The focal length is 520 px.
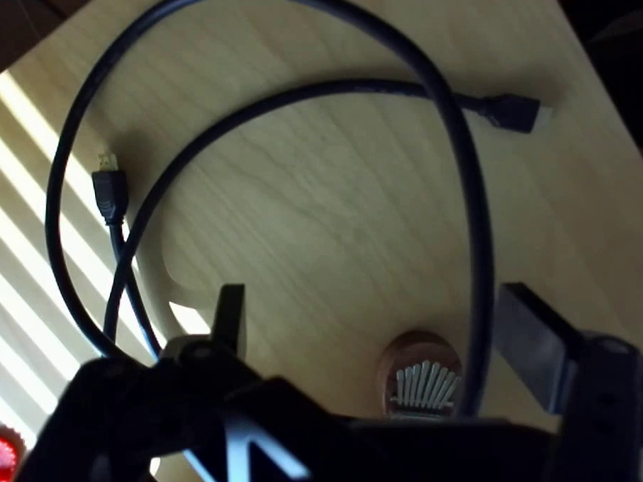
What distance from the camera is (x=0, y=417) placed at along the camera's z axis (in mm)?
316

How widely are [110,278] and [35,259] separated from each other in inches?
1.77

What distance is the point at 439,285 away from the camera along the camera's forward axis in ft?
1.099

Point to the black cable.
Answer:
[479,266]

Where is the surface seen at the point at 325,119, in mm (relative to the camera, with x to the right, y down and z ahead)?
(2, -71, 303)

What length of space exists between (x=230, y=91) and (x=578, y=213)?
225 mm

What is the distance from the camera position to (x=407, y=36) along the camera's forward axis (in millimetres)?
299

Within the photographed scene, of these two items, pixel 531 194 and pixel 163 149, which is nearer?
pixel 163 149

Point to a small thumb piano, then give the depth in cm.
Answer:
(422, 368), 31.9 cm

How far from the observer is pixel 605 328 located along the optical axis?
0.356m

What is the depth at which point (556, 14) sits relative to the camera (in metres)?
0.309

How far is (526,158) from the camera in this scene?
0.324 meters

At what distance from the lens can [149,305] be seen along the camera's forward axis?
31.4cm

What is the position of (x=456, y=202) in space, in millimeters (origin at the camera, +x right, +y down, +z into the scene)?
(82, -23, 325)

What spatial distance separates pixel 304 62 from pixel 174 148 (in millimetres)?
89

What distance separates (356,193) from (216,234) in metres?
0.088

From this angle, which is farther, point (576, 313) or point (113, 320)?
point (576, 313)

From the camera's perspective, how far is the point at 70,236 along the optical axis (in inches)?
11.74
